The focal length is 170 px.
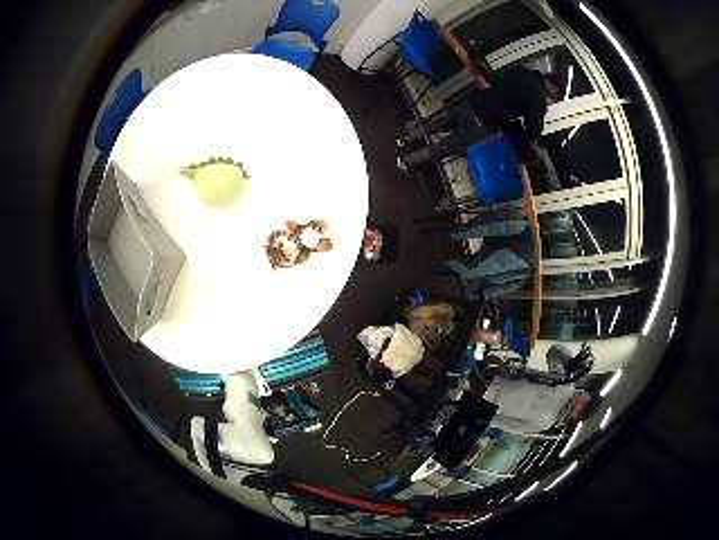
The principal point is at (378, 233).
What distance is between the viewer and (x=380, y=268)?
1446mm

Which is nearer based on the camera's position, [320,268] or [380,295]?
[320,268]

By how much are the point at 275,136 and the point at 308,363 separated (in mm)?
735

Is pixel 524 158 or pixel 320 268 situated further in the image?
pixel 524 158

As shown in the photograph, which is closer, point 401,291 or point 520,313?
point 401,291

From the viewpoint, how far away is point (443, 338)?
1290mm

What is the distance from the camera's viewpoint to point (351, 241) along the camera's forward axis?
0.521 m

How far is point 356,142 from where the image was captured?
0.577 metres

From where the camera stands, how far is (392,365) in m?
0.992

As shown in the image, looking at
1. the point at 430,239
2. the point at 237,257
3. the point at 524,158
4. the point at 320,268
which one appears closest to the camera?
the point at 237,257

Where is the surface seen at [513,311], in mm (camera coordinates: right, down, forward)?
(2305, 1471, 2232)

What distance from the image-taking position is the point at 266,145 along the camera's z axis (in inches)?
15.53

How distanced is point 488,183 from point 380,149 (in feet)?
3.660

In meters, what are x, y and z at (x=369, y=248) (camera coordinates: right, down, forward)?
(-0.100, 0.168, 1.340)

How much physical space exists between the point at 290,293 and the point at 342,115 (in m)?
0.634

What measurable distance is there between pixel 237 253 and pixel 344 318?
1060 mm

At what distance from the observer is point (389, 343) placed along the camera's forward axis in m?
1.040

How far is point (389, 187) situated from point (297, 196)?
131.3 centimetres

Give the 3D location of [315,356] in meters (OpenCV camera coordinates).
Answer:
(-0.222, 0.431, 0.445)

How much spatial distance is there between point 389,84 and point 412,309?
285.4 centimetres

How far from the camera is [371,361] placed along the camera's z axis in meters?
1.019

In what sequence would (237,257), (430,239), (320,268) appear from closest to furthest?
(237,257) → (320,268) → (430,239)

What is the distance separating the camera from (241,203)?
1.142ft
